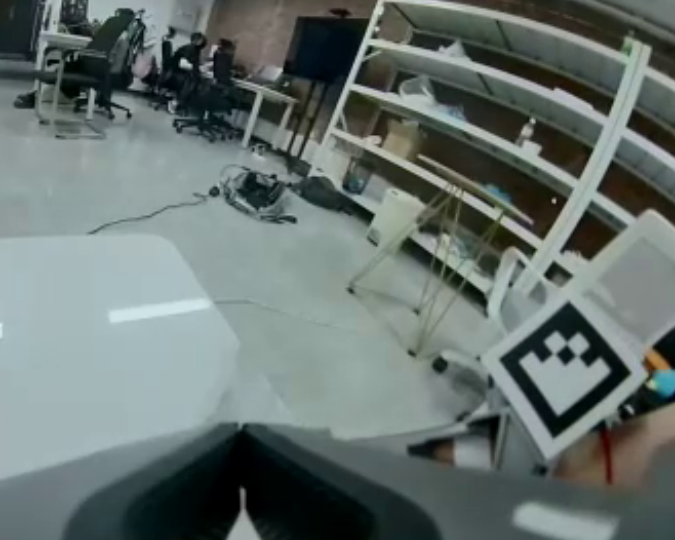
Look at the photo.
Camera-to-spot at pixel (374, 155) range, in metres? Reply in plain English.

2.95m, roughly.

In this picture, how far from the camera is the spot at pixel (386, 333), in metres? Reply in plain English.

About 1.32m.

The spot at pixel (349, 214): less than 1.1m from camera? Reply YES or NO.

NO

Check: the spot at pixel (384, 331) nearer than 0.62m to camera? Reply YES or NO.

NO

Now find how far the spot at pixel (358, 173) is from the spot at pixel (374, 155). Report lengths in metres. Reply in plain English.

Straight line: 0.48m.

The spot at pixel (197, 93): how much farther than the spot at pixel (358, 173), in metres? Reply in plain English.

Around 0.41m, I think.

